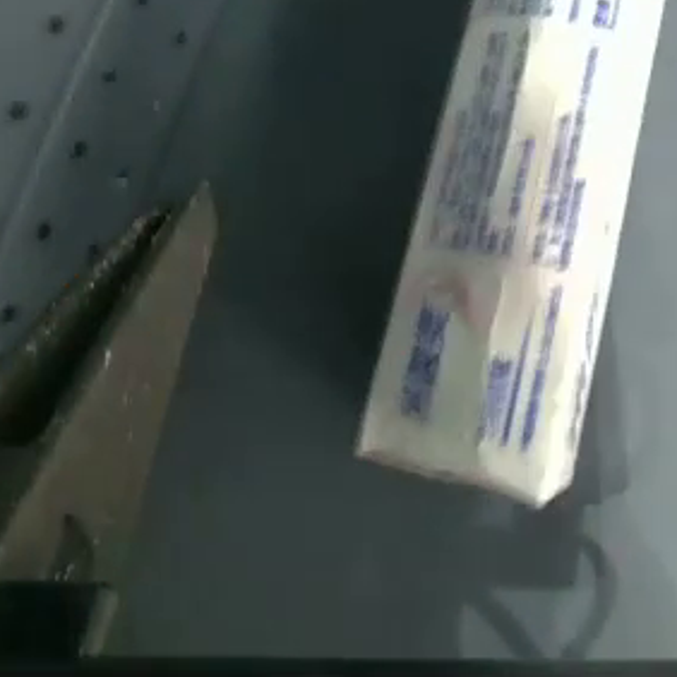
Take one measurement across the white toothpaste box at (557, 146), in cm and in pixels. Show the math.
Real size ≈ 4.1 cm
Edge pixels: (443, 117), (632, 165)
Apparent size = √((632 - 443)² + (165 - 117)²) = 195 px
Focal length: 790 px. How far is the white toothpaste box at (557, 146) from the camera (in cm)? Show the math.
Depth = focal length · real size / apparent size = 790 · 4.1 / 195 = 16.6 cm
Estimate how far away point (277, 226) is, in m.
0.228
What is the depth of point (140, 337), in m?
0.099
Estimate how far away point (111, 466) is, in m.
0.091
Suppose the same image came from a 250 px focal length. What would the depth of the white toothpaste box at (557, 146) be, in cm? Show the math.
Depth = focal length · real size / apparent size = 250 · 4.1 / 195 = 5.3 cm
